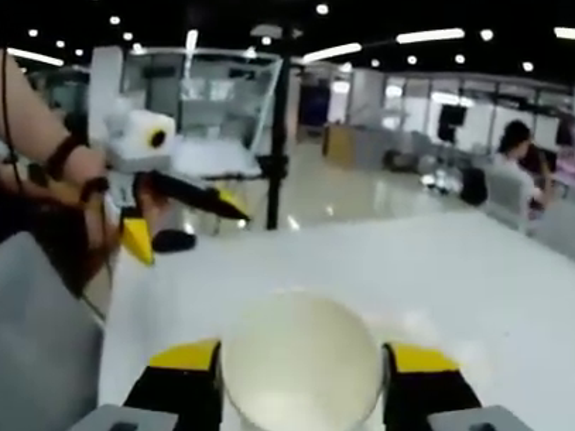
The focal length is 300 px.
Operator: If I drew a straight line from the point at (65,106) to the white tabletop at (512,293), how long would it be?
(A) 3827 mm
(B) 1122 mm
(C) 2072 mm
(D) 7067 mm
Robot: D
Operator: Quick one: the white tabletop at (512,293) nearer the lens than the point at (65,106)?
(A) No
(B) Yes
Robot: B
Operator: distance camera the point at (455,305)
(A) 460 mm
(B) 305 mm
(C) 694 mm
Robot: A
